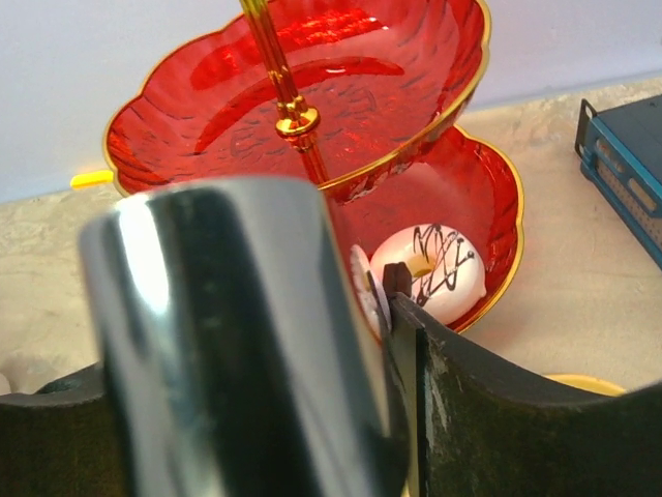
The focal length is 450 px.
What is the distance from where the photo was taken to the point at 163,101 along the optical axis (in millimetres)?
260

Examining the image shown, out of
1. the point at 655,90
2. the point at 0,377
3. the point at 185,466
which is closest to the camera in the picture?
the point at 185,466

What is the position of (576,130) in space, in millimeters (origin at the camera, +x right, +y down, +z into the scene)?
(171, -82, 322)

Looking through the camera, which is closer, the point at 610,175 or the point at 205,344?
the point at 205,344

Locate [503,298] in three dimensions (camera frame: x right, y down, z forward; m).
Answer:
(0.102, 0.030, 0.271)

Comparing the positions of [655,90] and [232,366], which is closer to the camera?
[232,366]

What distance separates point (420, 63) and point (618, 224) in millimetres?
162

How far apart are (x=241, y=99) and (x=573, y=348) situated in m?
0.233

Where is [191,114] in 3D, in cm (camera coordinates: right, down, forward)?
(-8.4, -8.0, 26.6)

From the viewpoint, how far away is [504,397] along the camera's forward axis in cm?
6.8

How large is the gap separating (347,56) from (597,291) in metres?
0.195

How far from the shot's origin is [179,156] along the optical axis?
244mm

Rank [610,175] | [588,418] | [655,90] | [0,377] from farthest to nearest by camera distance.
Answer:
[655,90], [0,377], [610,175], [588,418]

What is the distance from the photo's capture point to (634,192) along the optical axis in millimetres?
260

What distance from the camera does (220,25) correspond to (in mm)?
392

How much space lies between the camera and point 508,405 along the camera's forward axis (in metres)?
0.062

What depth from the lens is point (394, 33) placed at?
9.71 inches

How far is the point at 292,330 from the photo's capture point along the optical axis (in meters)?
0.094

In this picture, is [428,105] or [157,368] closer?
[157,368]

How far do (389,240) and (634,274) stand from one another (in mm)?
138

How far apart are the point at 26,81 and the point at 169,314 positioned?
0.484m

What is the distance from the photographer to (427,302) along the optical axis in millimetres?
240

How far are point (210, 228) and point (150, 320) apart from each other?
0.023 metres
